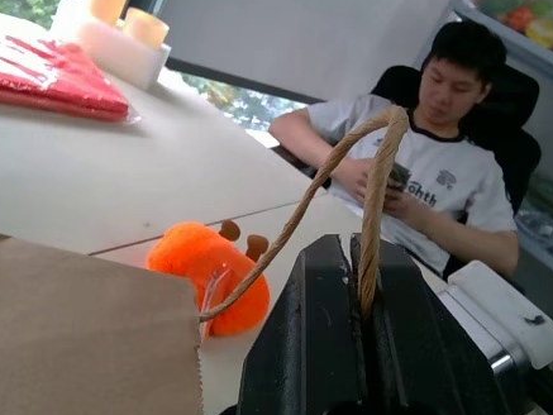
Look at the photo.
the surface at (329, 334) or the surface at (453, 137) in front: the surface at (329, 334)
the surface at (79, 154) or the surface at (394, 276) in front: the surface at (394, 276)
the surface at (62, 51) or the surface at (471, 237) in front: the surface at (62, 51)
3D distance between the surface at (62, 51) and the surface at (453, 137): 35.1 inches
direct distance the surface at (329, 334)–the surface at (394, 276): 0.6 inches
range to the surface at (471, 210): 44.8 inches
the surface at (79, 154) to the surface at (471, 210) straight line: 36.1 inches
